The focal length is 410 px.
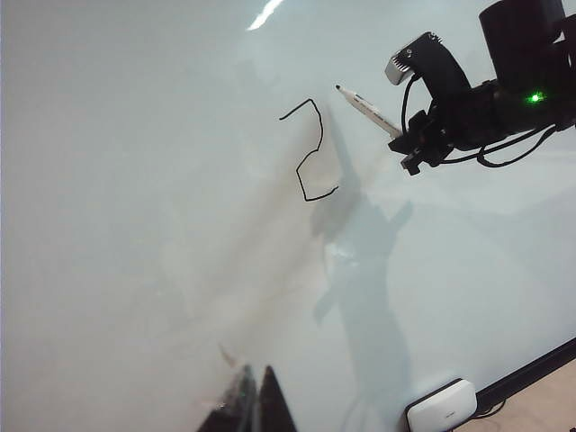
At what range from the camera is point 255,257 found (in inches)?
22.41

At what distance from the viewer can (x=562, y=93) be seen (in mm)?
338

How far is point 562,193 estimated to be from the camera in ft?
2.456

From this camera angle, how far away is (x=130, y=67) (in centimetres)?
49.1

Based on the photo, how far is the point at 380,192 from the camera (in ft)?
2.040

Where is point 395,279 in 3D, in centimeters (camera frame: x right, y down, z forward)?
(15.9, 9.9, 65.0)

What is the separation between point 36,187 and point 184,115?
0.189 meters

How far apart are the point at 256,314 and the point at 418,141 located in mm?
323

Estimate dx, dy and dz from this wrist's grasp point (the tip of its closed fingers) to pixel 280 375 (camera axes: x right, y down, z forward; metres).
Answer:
(-0.013, 0.197, 0.510)

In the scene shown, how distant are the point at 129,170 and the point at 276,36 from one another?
258 mm

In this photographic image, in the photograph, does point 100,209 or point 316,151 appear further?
point 316,151

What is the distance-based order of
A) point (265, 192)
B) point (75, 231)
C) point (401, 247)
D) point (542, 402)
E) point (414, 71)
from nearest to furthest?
1. point (414, 71)
2. point (75, 231)
3. point (265, 192)
4. point (401, 247)
5. point (542, 402)

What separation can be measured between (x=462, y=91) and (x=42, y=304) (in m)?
0.530

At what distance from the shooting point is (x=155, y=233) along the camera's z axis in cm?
52.2

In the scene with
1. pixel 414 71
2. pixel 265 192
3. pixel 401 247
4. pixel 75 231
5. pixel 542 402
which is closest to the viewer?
pixel 414 71

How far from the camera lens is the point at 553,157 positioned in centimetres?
73.1

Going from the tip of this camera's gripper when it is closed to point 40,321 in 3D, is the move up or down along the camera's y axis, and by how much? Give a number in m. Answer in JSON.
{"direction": "down", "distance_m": 0.087}

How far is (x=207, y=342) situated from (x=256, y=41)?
0.408 metres

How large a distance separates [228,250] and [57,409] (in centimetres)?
28.6

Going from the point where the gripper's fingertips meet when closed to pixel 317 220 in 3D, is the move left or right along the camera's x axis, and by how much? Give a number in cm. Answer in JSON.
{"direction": "right", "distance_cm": 4.1}

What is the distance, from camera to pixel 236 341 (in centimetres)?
57.6

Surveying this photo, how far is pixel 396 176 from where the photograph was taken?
24.71 inches

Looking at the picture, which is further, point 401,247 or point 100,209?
point 401,247

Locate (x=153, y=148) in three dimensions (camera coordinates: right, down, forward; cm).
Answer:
(-17.7, -8.6, 50.9)

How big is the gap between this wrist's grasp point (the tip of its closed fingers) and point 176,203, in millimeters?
458

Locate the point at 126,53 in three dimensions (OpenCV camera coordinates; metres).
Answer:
(-0.201, -0.194, 0.488)

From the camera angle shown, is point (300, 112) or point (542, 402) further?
point (542, 402)
